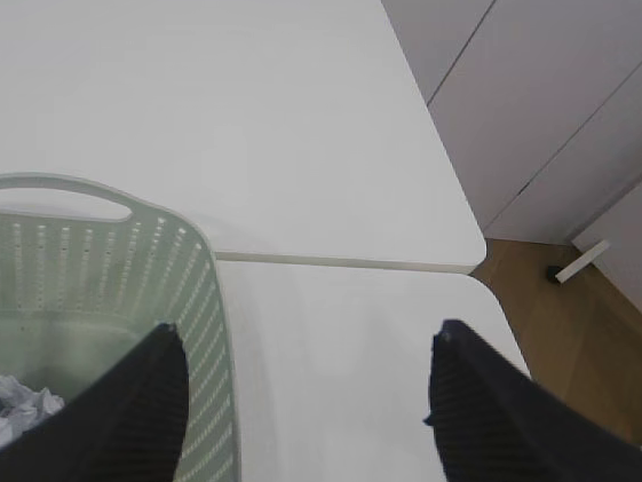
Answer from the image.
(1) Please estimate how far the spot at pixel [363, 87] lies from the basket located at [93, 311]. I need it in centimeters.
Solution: ~36.4 centimeters.
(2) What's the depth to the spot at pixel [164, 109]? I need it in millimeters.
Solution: ~454 millimeters.
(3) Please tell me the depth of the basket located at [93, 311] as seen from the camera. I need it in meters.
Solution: ~0.319 meters.
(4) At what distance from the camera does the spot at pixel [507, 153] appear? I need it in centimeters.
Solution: ~126.9 centimeters.
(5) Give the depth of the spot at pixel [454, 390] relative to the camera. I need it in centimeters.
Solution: ~10.4 centimeters.
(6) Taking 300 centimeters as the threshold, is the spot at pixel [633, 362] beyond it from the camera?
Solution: No.
